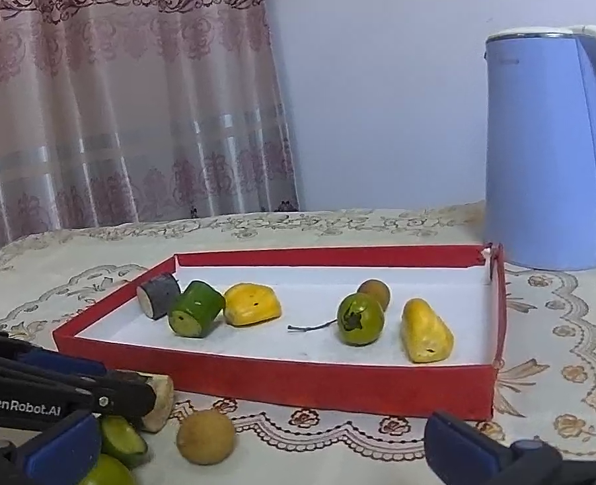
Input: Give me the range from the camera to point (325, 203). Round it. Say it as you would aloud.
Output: One hundred fifty centimetres.
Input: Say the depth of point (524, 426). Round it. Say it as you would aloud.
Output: Twenty-three centimetres.
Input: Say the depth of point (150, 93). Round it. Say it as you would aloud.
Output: One hundred twenty-one centimetres.
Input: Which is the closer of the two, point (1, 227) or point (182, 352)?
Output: Point (182, 352).
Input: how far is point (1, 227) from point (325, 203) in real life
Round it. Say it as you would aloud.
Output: Ninety-two centimetres.
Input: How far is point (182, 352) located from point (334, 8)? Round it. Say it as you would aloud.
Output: One hundred twenty-two centimetres.
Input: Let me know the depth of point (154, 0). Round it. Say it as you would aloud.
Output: One hundred twenty centimetres.
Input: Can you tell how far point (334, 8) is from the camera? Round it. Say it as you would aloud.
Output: One hundred twenty-six centimetres.
